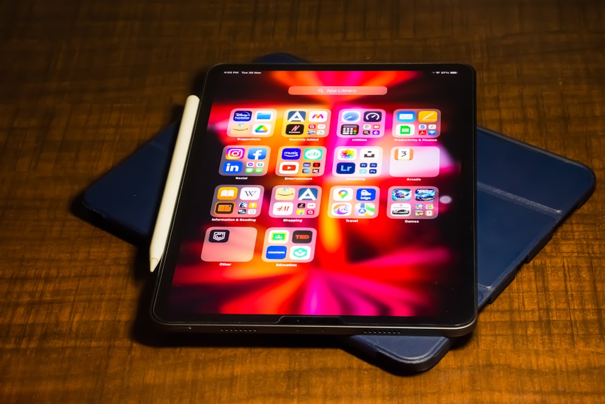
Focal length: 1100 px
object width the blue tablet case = 19.1 cm
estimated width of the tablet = 19.2 cm
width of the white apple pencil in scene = 0.8 cm
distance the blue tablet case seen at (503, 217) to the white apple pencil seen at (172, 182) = 19.9 cm
